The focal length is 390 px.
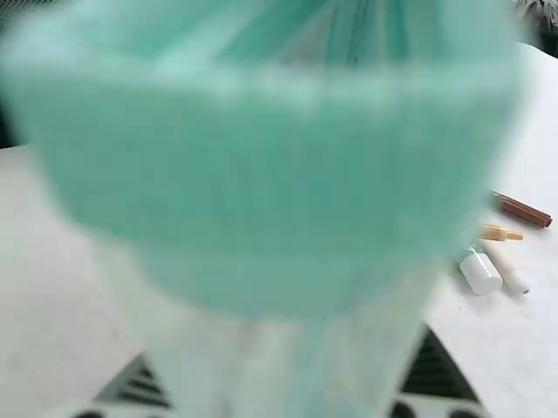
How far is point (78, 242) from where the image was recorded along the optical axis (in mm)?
285

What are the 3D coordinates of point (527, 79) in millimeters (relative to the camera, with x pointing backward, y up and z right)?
(-543, 184, 343)

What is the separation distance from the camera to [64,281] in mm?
259

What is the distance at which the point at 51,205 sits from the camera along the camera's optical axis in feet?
1.047

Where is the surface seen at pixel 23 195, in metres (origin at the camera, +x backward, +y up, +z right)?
(-0.330, 0.015, -0.213)

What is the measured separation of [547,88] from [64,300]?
606 millimetres

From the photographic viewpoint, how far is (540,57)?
59.7 centimetres

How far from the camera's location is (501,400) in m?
0.216

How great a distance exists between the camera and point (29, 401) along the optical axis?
201 millimetres

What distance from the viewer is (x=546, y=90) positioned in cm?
52.0

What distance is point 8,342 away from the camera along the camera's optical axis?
228 millimetres

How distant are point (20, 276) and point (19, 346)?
5.7cm

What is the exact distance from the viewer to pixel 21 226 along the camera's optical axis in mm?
302

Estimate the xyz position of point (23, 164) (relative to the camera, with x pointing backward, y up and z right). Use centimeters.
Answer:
(-36.5, 4.5, -23.5)

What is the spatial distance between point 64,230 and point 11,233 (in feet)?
0.134

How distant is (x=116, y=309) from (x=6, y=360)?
2.46 inches

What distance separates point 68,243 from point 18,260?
0.034m

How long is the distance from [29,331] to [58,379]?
0.043 m
